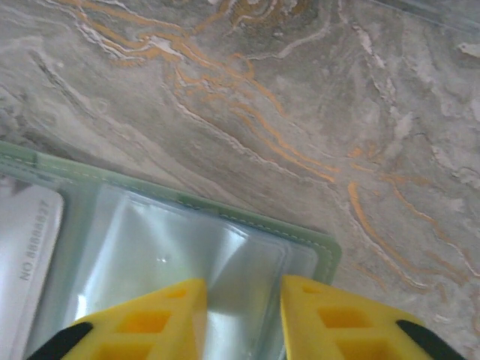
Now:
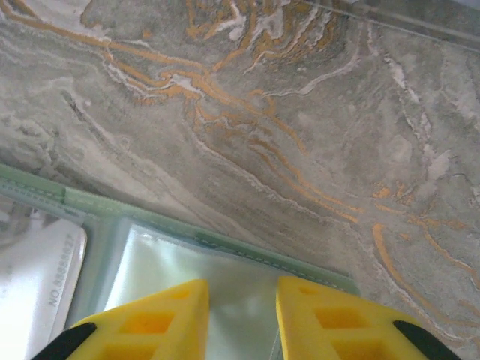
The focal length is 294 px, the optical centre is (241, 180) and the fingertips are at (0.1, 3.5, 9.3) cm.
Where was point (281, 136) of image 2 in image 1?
[260, 99]
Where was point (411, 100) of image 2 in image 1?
[377, 65]
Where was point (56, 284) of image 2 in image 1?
[29, 256]
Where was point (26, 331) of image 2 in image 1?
out of view
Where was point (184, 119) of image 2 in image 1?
[163, 82]
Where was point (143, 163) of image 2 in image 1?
[122, 128]
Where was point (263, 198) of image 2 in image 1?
[245, 160]
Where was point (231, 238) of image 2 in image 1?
[215, 201]
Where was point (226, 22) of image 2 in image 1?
out of view
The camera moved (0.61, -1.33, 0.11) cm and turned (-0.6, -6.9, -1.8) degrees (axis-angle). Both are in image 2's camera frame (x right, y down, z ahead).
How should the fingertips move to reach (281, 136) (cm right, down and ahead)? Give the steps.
Match in image 1: (260, 99)
Lens distortion: small
Corrected for the turn = (260, 99) rotated by (0.6, 6.9, 1.8) degrees = (299, 96)
Parallax in y = 96 − 136 = -40 px
Pixels from centre = 96 − 180 = -84 px
Depth = (focal length × move down − pixels from centre × move ahead) ÷ parallax = (294 × (-1.33) − (-84) × 0.11) ÷ (-40) = (-391.02 − (-9.24)) ÷ (-40) = -381.78 ÷ (-40) = 9.5 cm
Right of the camera = (x − centre x) × depth ÷ focal length = (281 − 241) × 9.5 ÷ 294 = 1.3 cm
Down from the camera = (y − centre y) × depth ÷ focal length = (136 − 180) × 9.5 ÷ 294 = -1.4 cm
From the fingertips = (right, down, depth) − fingertips = (1.3, -1.4, 9.5) − (0.1, 3.5, 9.3) = (1.2, -4.9, 0.2) cm
Between the fingers? no
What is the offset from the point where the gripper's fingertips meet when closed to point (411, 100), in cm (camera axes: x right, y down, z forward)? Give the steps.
Match in image 1: (377, 65)
Lens distortion: small
Corrected for the turn = (377, 65) rotated by (0.6, 6.9, 1.8) degrees = (427, 59)
Parallax in y = 59 − 100 = -41 px
Pixels from centre = 59 − 180 = -121 px
Depth = (focal length × move down − pixels from centre × move ahead) ÷ parallax = (294 × (-1.33) − (-121) × 0.11) ÷ (-41) = (-391.02 − (-13.31)) ÷ (-41) = -377.71 ÷ (-41) = 9.2 cm
Right of the camera = (x − centre x) × depth ÷ focal length = (411 − 241) × 9.2 ÷ 294 = 5.3 cm
Down from the camera = (y − centre y) × depth ÷ focal length = (100 − 180) × 9.2 ÷ 294 = -2.5 cm
From the fingertips = (right, down, depth) − fingertips = (5.3, -2.5, 9.2) − (0.1, 3.5, 9.3) = (5.2, -6.0, -0.1) cm
Between the fingers? no
